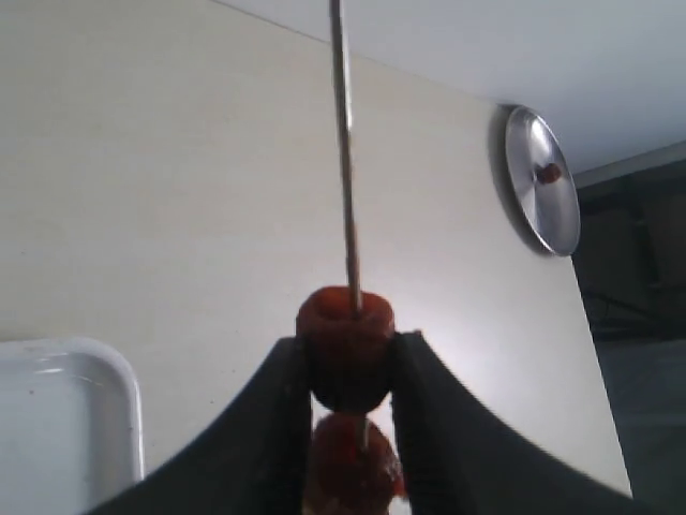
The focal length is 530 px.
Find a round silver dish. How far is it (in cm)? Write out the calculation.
Location: (539, 174)
Edge pixels: (513, 111), (570, 253)
Size in pixels = sqrt((570 - 513)^2 + (253 - 111)^2) = 153 px
Actual size: about 20.9 cm
Depth = focal length * actual size / size in pixels = 530 * 20.9 / 153 = 72.4 cm
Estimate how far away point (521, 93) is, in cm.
68.4
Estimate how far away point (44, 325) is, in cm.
23.7
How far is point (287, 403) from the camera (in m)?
0.089
